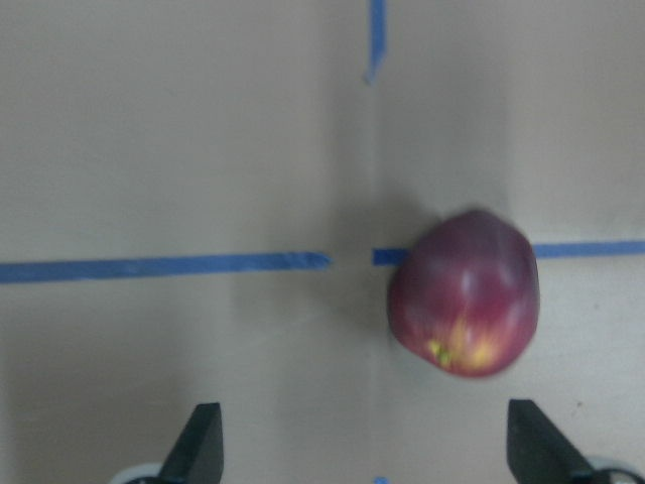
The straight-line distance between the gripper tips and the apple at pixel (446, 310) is 10 centimeters.
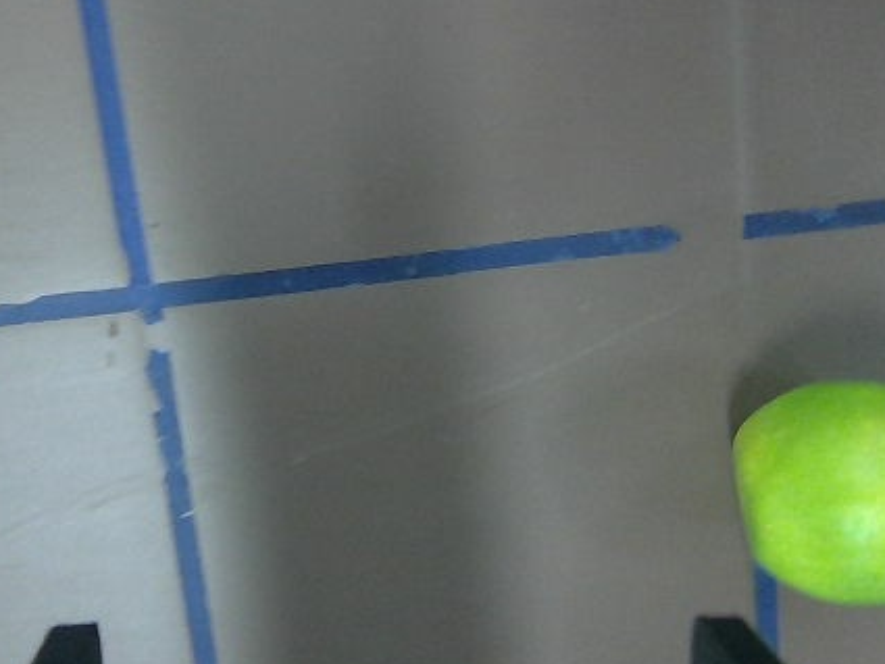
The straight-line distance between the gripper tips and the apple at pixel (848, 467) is 25 centimeters.
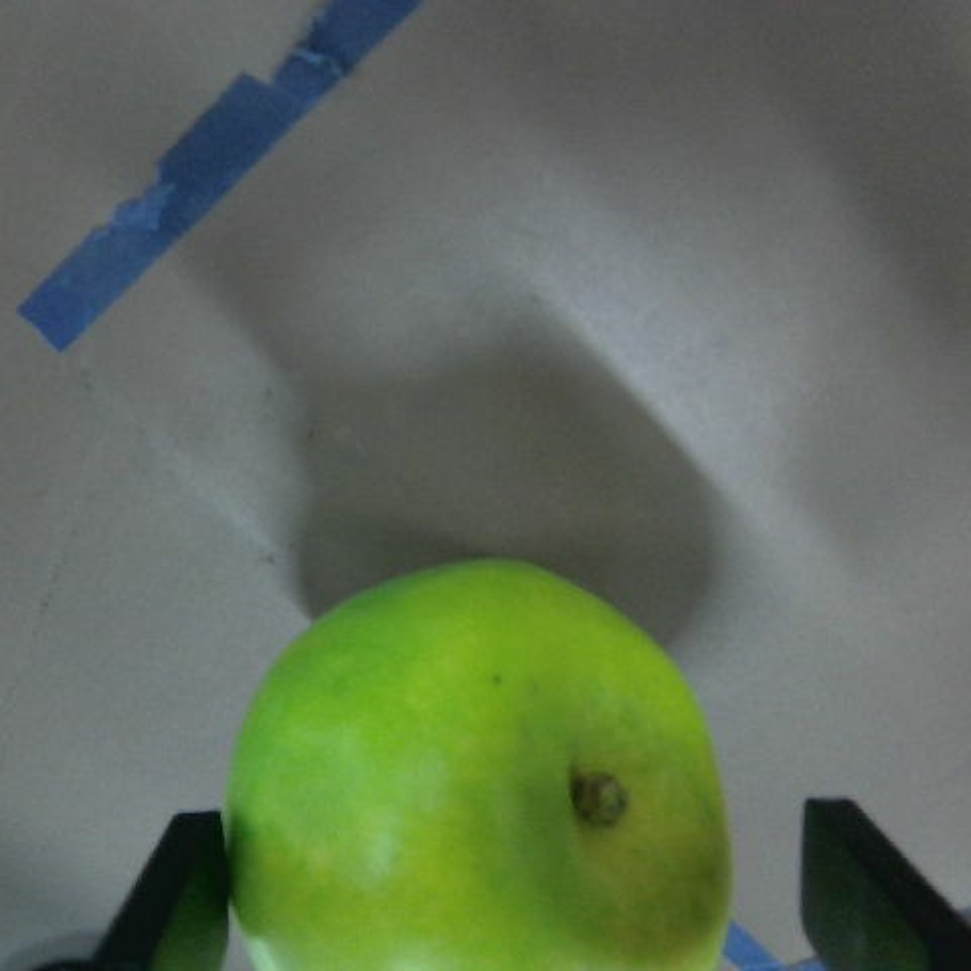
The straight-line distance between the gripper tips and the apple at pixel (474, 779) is 3 centimeters.
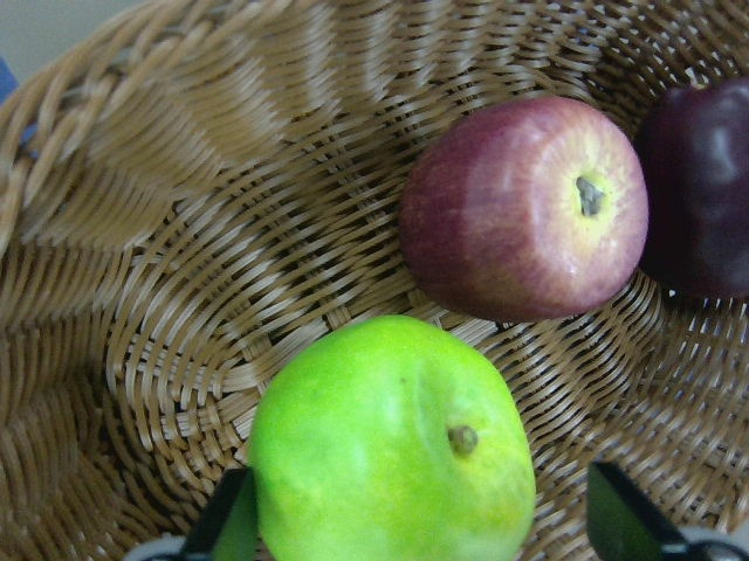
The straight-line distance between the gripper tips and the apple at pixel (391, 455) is 4 centimeters.
